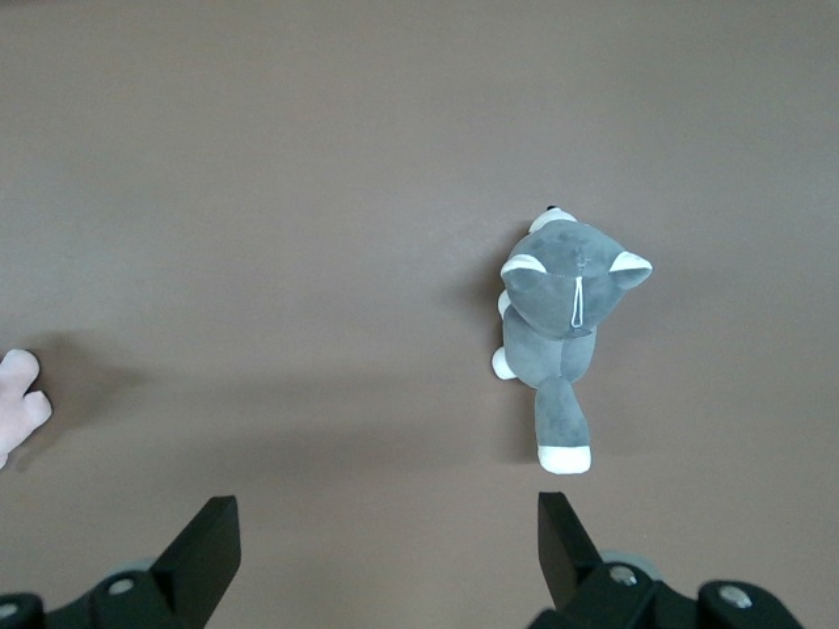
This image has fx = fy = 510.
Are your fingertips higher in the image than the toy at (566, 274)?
No

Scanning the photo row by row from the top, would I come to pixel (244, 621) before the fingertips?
No

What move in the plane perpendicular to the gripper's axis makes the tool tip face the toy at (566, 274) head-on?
Right: 0.146 metres, then up: 0.063 metres

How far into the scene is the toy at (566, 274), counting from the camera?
0.465 metres

